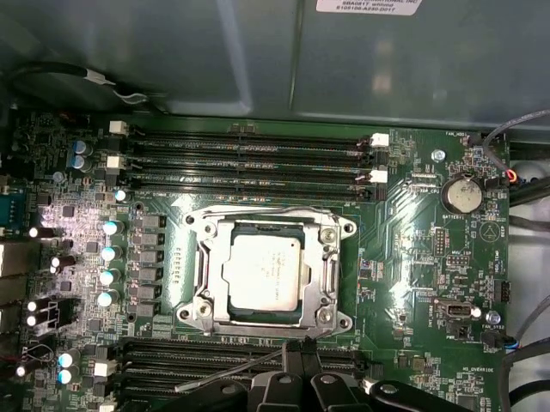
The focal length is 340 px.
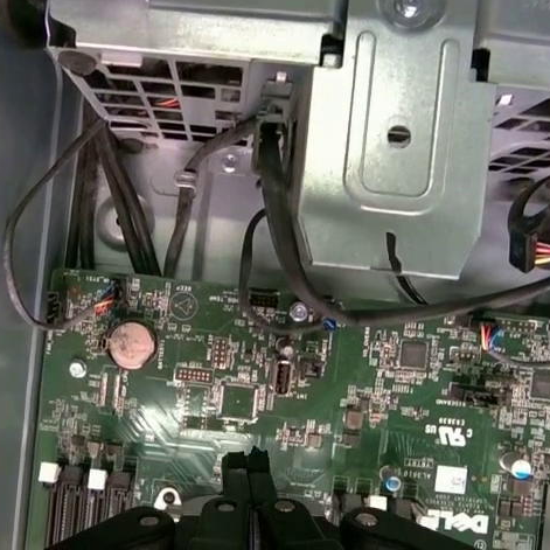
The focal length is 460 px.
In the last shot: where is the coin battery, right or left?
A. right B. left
B. left
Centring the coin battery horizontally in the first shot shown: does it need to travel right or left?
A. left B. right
A. left
